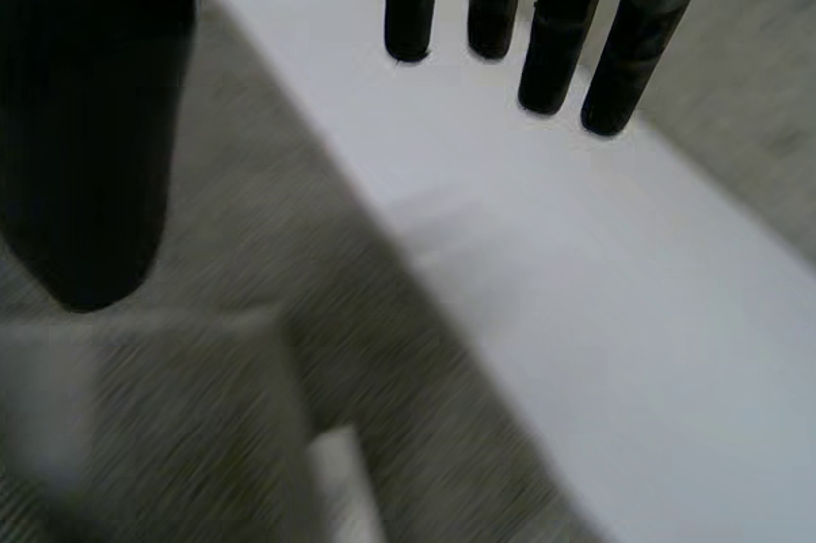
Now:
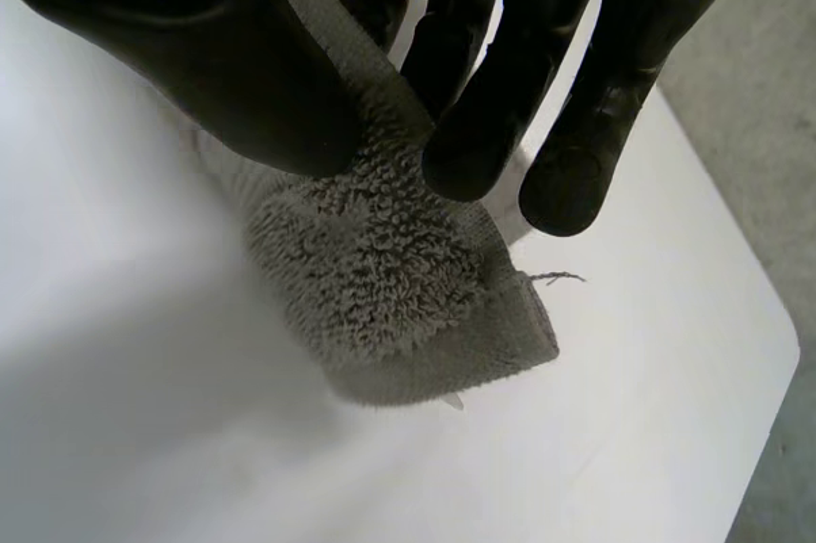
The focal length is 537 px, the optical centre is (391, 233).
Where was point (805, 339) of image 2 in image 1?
out of view
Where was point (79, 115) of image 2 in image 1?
out of view
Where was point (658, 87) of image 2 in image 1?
[795, 254]
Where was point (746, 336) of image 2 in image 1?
out of view
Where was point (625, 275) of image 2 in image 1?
out of view
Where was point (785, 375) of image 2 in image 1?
out of view
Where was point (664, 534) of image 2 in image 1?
out of view
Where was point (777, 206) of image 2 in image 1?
out of view
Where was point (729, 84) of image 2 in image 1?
out of view
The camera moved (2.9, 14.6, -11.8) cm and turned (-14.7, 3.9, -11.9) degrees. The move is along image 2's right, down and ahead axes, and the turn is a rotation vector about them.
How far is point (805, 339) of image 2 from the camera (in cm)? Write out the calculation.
Match in image 1: out of view, so can't triangulate
Depth: about 63.6 cm
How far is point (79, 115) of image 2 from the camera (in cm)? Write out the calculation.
Match in image 1: out of view, so can't triangulate
Depth: about 24.0 cm
